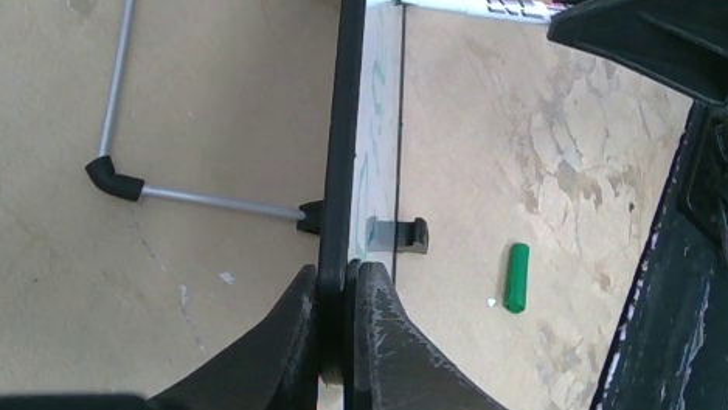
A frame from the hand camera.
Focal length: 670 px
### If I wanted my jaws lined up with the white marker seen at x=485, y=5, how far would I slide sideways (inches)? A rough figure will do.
right: 2

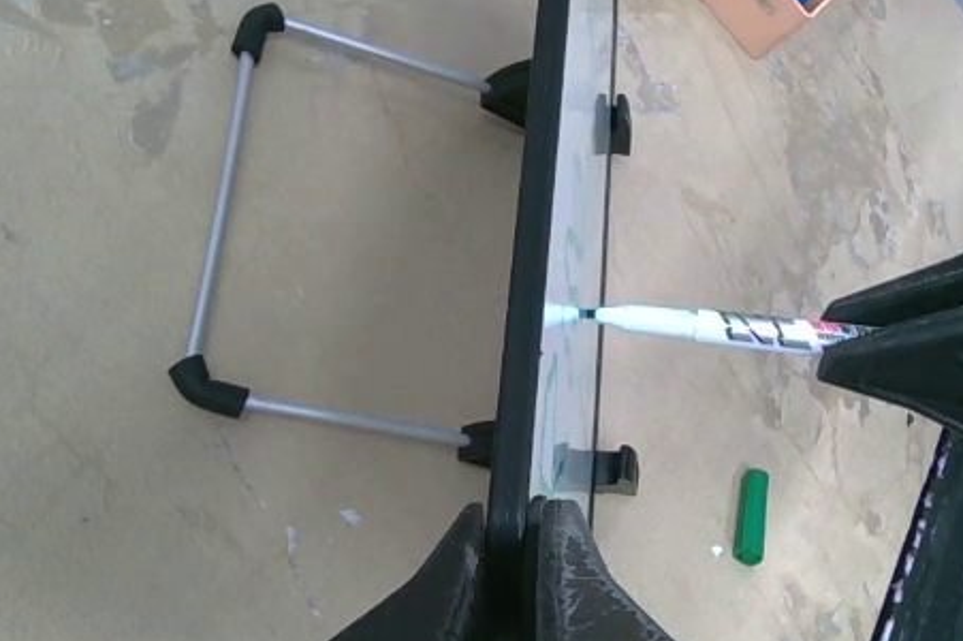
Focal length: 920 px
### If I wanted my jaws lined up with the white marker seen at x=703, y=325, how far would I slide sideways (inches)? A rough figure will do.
right: 2

